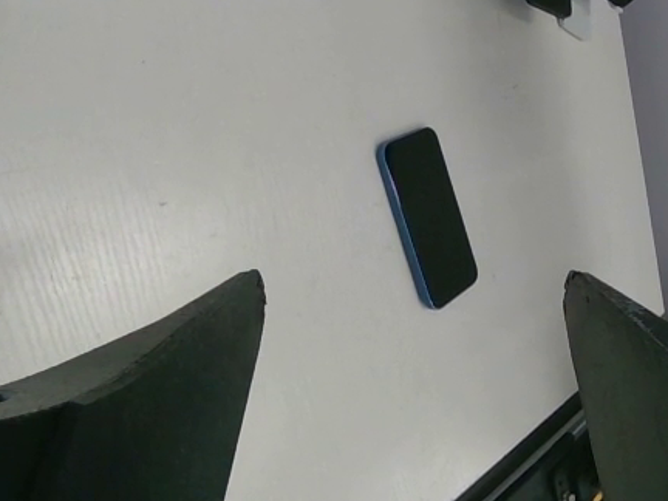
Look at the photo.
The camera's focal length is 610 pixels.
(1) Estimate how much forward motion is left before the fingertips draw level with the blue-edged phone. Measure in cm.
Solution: approx. 24.1 cm
